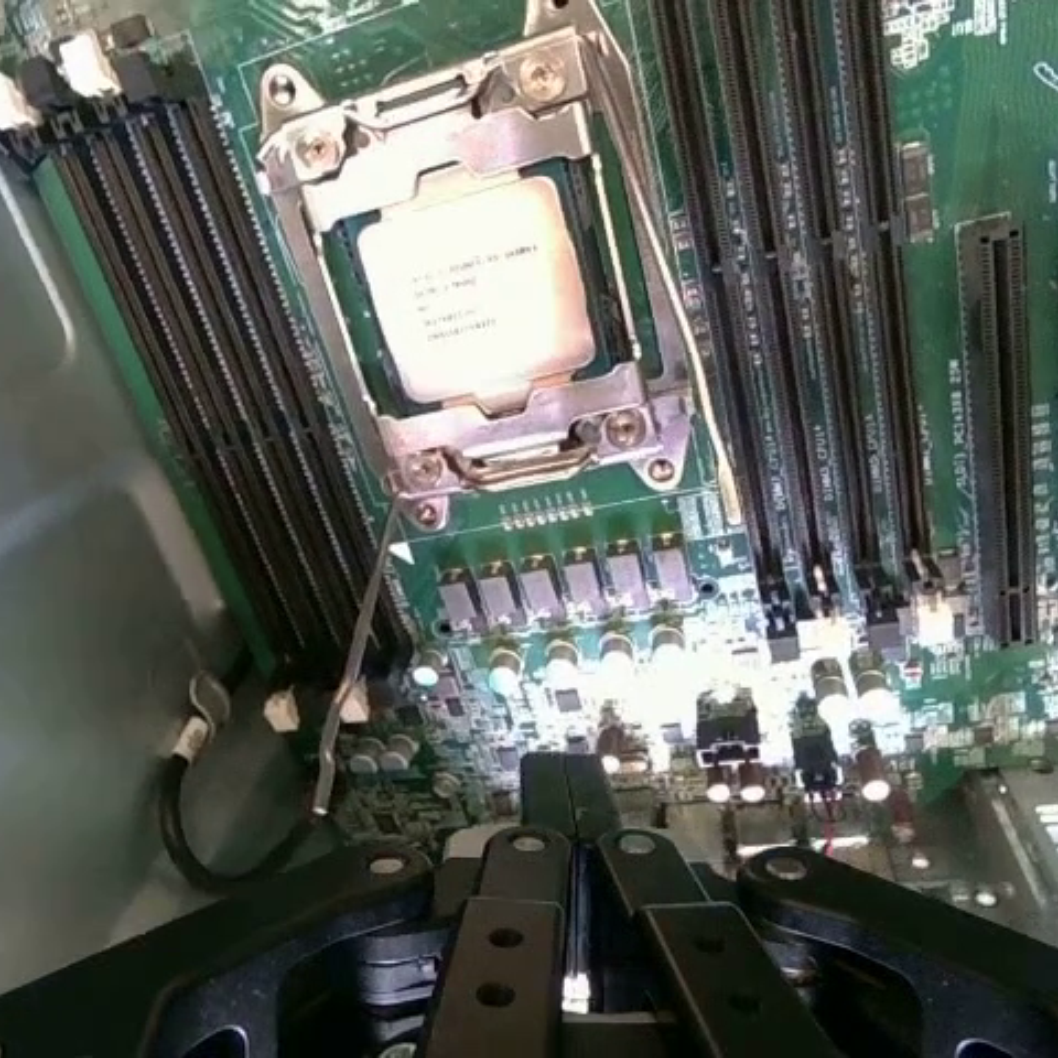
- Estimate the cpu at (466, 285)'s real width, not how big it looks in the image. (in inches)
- 1.7 inches, roughly.
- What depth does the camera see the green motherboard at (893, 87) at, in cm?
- The green motherboard at (893, 87) sits about 15.5 centimeters away.
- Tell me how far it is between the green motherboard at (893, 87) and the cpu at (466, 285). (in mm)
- Just about 86 millimeters.
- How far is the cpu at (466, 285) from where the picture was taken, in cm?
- Around 17.7 centimeters.
